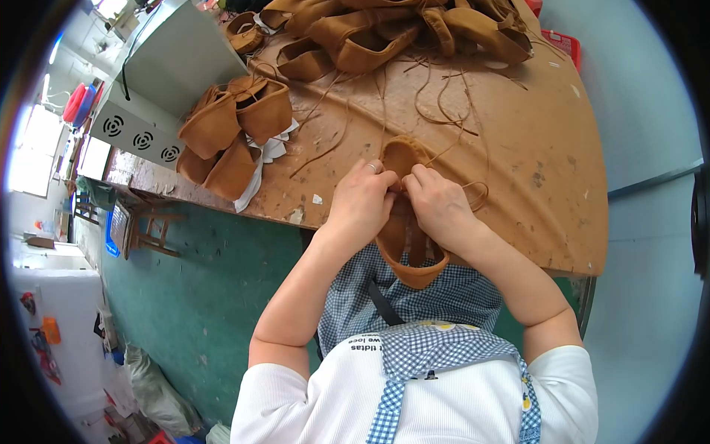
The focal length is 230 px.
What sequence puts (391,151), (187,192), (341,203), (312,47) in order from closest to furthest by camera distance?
(341,203), (391,151), (312,47), (187,192)

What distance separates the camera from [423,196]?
278mm

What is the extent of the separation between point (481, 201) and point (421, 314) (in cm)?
22.1

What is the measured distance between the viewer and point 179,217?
121.2 cm

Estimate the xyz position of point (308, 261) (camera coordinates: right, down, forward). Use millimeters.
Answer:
(-57, 49, 274)

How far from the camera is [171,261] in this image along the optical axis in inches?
47.40

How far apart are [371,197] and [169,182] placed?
0.53 meters

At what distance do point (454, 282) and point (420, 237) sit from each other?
156 mm

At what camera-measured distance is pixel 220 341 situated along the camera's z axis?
3.655 feet

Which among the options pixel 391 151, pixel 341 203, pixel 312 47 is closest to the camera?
pixel 341 203

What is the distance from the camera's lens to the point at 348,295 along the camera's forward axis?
46.7 cm

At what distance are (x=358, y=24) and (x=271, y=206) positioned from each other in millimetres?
382

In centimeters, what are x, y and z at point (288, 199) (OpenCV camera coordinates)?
(-11.5, -3.8, 38.4)

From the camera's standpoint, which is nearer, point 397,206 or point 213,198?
point 397,206

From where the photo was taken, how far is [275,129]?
0.33m

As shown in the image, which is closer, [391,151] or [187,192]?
[391,151]

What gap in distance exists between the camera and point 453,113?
1.167 feet

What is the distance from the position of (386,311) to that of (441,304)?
4.27 inches

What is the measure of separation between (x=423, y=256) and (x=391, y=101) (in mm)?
280

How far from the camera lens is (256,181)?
0.38 meters

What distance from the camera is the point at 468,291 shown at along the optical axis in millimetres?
408

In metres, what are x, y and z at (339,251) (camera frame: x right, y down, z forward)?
(-0.018, 0.034, 0.263)
